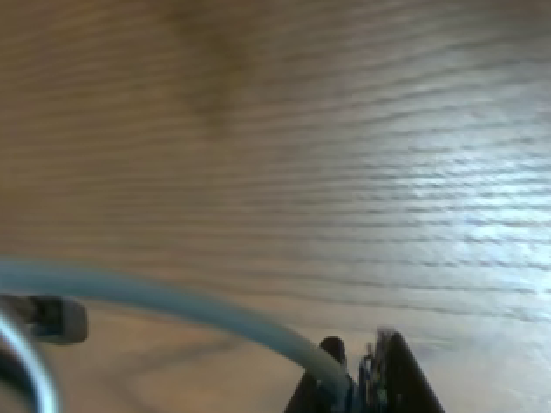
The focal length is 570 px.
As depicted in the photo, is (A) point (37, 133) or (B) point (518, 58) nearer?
(B) point (518, 58)

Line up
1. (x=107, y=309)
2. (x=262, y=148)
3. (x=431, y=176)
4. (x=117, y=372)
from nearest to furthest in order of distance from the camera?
1. (x=431, y=176)
2. (x=262, y=148)
3. (x=107, y=309)
4. (x=117, y=372)

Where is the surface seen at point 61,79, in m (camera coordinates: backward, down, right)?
(-0.206, -0.044, -0.073)

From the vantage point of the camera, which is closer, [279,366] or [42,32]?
[42,32]

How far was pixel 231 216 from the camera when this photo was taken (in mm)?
200

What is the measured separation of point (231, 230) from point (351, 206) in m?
0.049

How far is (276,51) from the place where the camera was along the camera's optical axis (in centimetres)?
16.2

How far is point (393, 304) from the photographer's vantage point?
0.186 m

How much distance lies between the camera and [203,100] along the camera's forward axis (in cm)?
18.2

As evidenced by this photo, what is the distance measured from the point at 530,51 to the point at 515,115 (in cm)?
1.7

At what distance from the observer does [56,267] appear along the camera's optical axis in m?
0.257

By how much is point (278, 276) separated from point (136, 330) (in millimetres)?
86

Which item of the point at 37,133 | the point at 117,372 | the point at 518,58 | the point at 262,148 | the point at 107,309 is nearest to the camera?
the point at 518,58

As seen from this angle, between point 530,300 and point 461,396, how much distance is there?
49mm

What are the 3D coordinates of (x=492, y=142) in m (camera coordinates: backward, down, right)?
(-0.144, -0.017, 0.058)

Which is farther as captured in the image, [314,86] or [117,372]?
[117,372]

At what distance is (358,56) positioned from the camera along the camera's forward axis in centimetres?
15.1

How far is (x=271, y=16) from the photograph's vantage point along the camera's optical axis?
0.157 meters

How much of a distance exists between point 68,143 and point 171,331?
0.087 m

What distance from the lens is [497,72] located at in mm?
136

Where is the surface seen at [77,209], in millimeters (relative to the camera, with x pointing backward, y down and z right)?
(-236, 1, -77)

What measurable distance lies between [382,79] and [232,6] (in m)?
0.048

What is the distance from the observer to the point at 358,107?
6.22 inches
